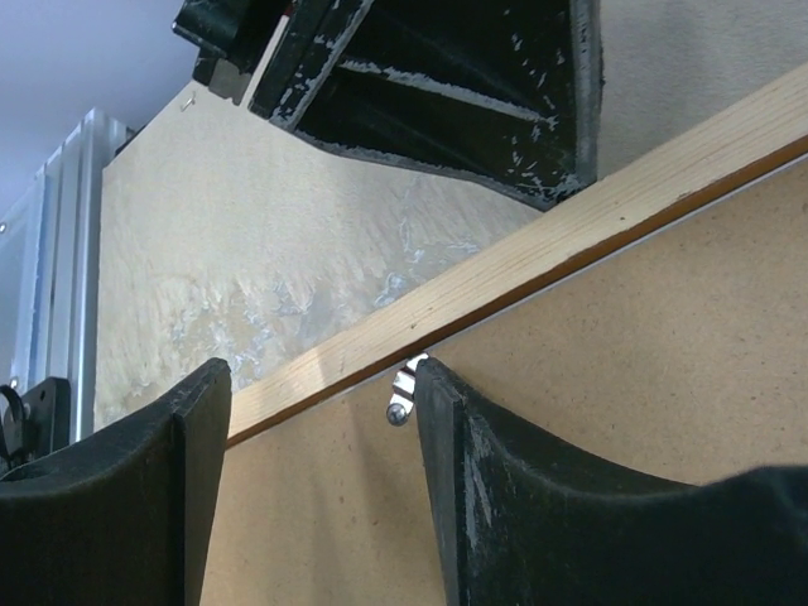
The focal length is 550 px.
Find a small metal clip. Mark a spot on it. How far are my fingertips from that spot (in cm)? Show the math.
Where the fingertips would meet: pixel (322, 368), depth: about 15.0 cm
Small metal clip: pixel (402, 404), depth: about 16.2 cm
Ahead = object depth - fingertip depth = 16.2 - 15.0 = 1.2 cm
Right of the fingertips: about 2.3 cm
Down from the fingertips: about 1.2 cm
Total distance = sqrt(ahead^2 + right^2 + down^2) = sqrt(1.2^2 + 2.3^2 + 1.2^2) = 2.9 cm
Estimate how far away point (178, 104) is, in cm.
32.3
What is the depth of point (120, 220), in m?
0.34
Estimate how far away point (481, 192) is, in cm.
17.2
